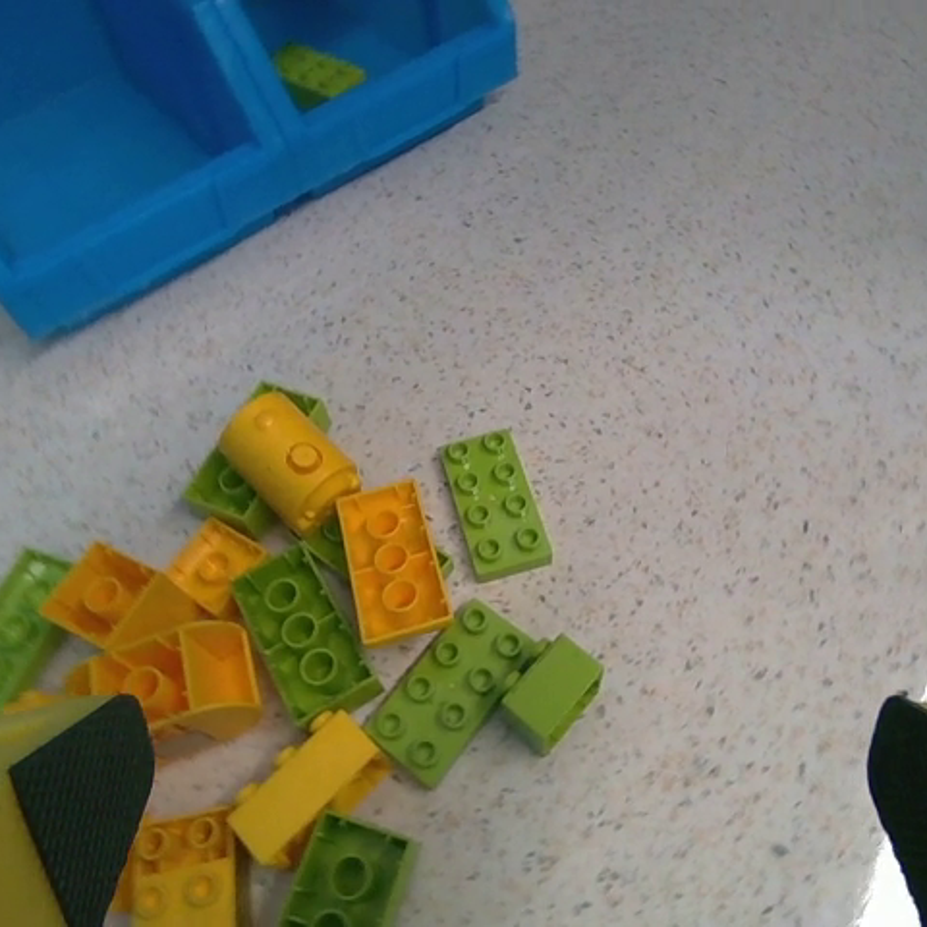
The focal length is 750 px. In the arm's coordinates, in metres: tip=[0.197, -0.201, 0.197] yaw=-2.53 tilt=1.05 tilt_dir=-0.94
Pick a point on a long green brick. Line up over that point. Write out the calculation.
Long green brick: at (308, 646)
Going straight down, the gripper lands at: (528, 871)
Error right in the image ≈ -0.079 m
Error up in the image ≈ 0.070 m
Image right, in the arm's axes = (cos(yaw), sin(yaw)) = (cos(-2.53), sin(-2.53)) = (-0.819, -0.574)
Image up, in the arm's axes = (-sin(yaw), cos(yaw)) = (0.574, -0.819)
Move = error right * image right + error up * image up = -0.079 * (-0.819, -0.574) + 0.070 * (0.574, -0.819) = (0.105, -0.012) m
Goal = tip + move = (0.197, -0.201) + (0.105, -0.012) = (0.302, -0.213) m
Distance to move = sqrt(0.105^2 + (-0.012)^2) = 0.106 m
Lined up to begin with (within 0.02 m)? 0.106 >= 0.02, so no
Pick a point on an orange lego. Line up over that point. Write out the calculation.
Orange lego: at (389, 545)
Going straight down, the gripper lands at: (528, 871)
Error right in the image ≈ -0.050 m
Error up in the image ≈ 0.103 m
Image right, in the arm's axes = (cos(yaw), sin(yaw)) = (cos(-2.53), sin(-2.53)) = (-0.819, -0.574)
Image up, in the arm's axes = (-sin(yaw), cos(yaw)) = (0.574, -0.819)
Move = error right * image right + error up * image up = -0.050 * (-0.819, -0.574) + 0.103 * (0.574, -0.819) = (0.100, -0.056) m
Goal = tip + move = (0.197, -0.201) + (0.100, -0.056) = (0.297, -0.257) m
Distance to move = sqrt(0.100^2 + (-0.056)^2) = 0.115 m
Lined up to begin with (within 0.02 m)? 0.115 >= 0.02, so no
